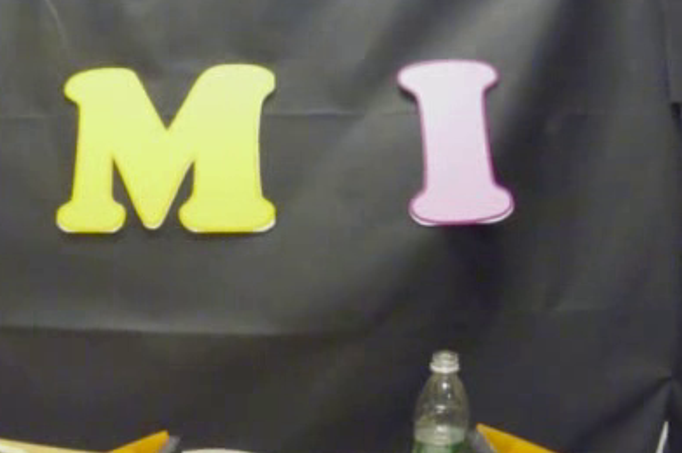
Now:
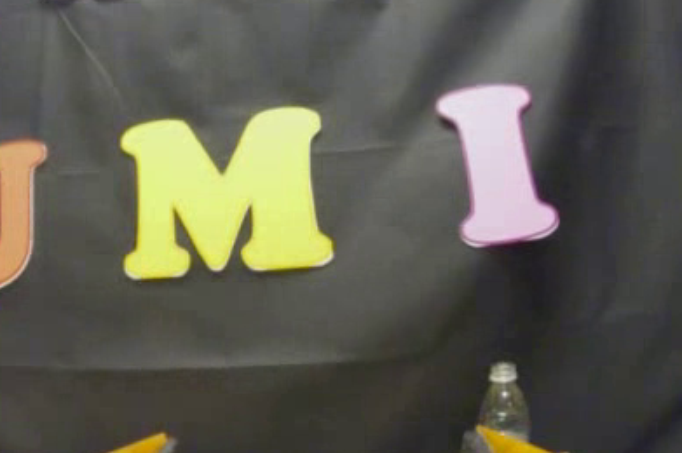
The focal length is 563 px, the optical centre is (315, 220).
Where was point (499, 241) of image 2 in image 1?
[450, 221]
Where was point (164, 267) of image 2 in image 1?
[98, 222]
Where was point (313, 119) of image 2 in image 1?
[267, 79]
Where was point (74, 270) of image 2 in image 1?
[4, 219]
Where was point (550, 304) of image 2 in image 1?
[497, 292]
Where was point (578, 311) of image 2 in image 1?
[526, 302]
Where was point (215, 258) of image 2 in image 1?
[151, 216]
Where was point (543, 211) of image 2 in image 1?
[499, 195]
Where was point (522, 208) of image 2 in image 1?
[477, 189]
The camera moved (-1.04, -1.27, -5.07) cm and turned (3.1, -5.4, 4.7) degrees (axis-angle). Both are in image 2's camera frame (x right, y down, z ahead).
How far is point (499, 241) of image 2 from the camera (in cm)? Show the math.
Match in image 1: (450, 221)
Lens distortion: too large to triangulate
Estimated depth ~ 90.6 cm
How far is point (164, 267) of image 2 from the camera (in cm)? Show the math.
Match in image 1: (98, 222)
Lens distortion: too large to triangulate
Estimated depth ~ 94.0 cm
